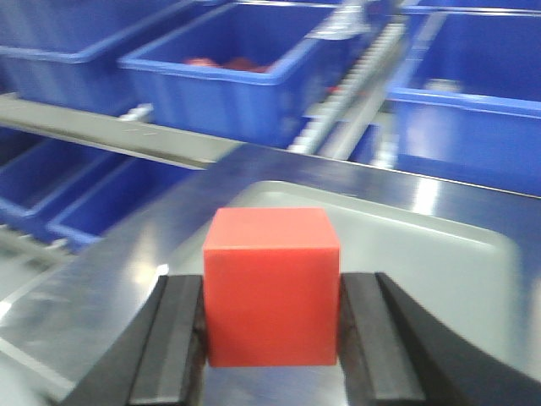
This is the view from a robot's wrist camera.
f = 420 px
1. Estimate how far from the lens the roller rail at (355, 94) is. A rough figure will do. Don't use digits.
Ninety-six centimetres
2. Tell me the distance from the camera to the red block at (271, 287). A rough figure will do. Don't use digits.
Eleven centimetres
3. The grey tray at (422, 254) or the point at (63, 38), farther from camera?
The point at (63, 38)
4. Find the distance between the point at (357, 183) and the camera. A rough figure will do. Don't use digits.
Sixty-two centimetres
